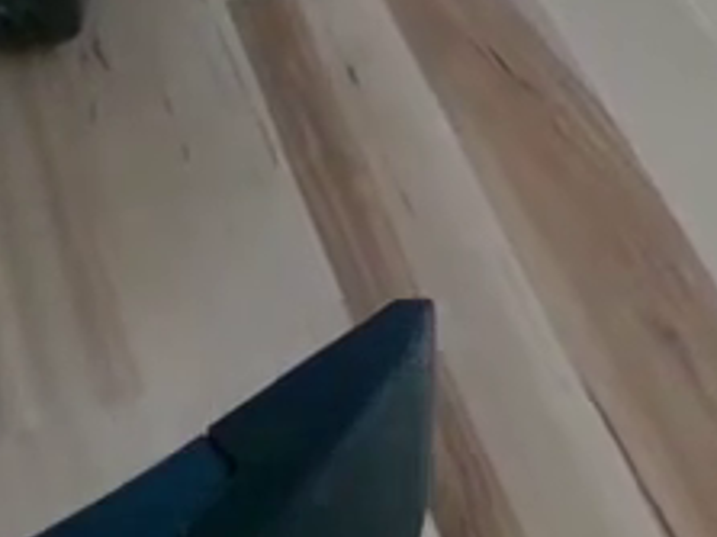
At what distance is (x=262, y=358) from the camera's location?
0.823ft

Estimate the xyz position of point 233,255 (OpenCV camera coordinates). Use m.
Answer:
(-0.029, -0.004, 0.266)

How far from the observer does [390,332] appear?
97 mm

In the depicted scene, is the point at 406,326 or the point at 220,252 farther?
the point at 220,252

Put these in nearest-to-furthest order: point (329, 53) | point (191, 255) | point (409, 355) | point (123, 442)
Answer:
point (409, 355) < point (123, 442) < point (191, 255) < point (329, 53)

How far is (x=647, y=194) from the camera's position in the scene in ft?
0.89

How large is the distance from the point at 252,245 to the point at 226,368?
0.03m

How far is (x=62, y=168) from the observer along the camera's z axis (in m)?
0.28

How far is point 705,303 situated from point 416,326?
0.571ft

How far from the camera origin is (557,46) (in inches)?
11.78

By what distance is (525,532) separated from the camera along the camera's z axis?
227 mm

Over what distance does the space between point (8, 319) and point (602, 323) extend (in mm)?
138

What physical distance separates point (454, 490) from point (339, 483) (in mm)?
163

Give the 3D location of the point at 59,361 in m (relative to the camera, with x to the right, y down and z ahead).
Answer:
(-0.065, 0.020, 0.252)

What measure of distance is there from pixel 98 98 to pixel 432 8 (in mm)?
97

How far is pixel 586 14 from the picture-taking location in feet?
1.00

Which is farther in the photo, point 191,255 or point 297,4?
point 297,4

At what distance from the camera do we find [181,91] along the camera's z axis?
0.29 meters

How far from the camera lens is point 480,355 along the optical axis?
0.25m

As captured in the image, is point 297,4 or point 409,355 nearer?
point 409,355

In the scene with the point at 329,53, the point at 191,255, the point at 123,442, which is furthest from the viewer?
the point at 329,53

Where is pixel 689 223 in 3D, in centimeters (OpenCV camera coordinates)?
(8.7, -1.1, 26.6)
